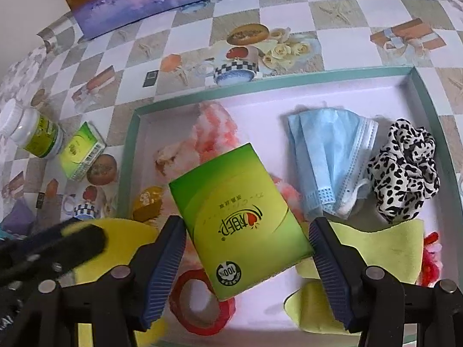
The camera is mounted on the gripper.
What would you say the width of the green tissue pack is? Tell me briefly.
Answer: I'd estimate 1.8 in.
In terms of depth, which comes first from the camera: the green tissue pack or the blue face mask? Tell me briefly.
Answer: The green tissue pack, I think.
